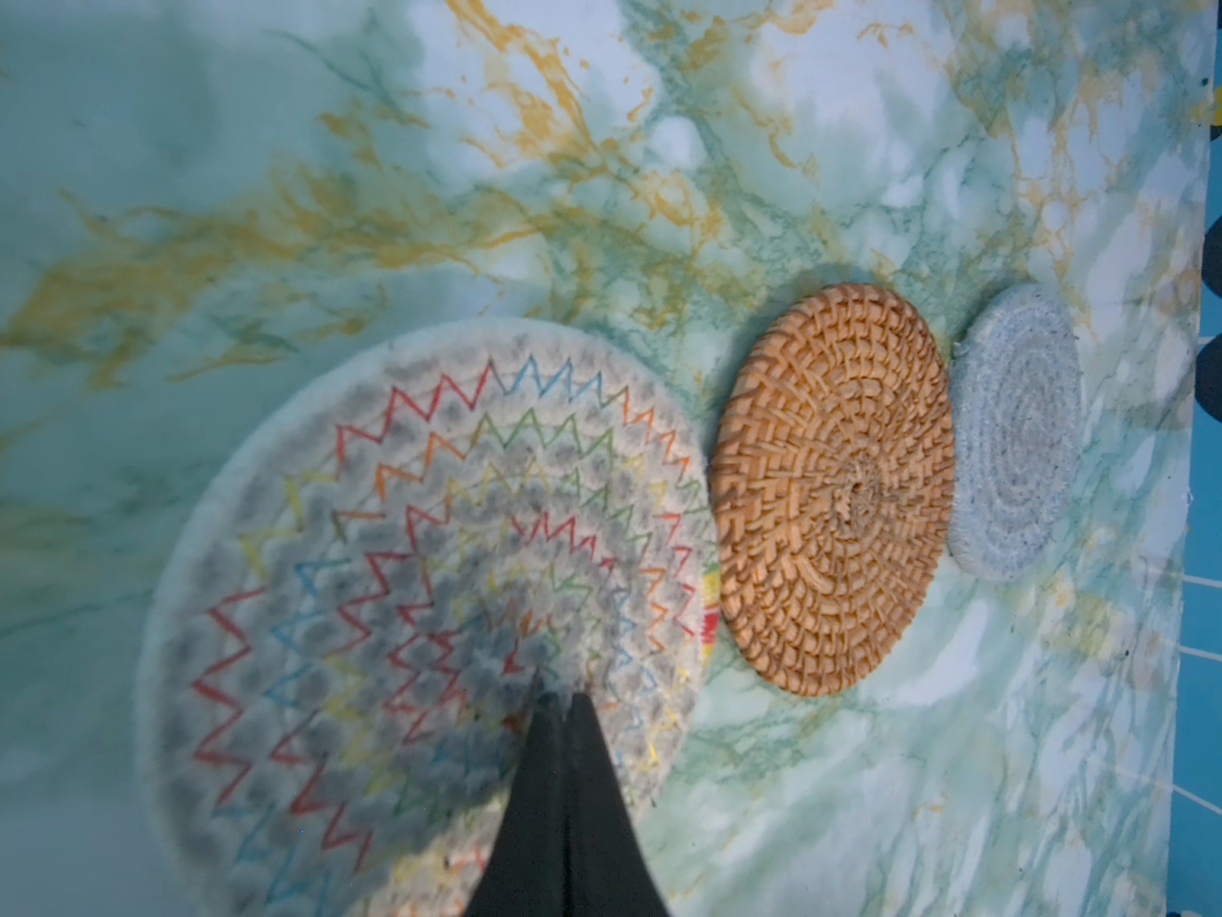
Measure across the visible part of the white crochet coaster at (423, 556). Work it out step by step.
True size ≈ 10.5 cm
Edges: (150, 618), (716, 618)
Apparent size = 716 - 150 = 566 px
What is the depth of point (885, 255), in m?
0.153
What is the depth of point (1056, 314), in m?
0.200
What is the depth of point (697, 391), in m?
0.119
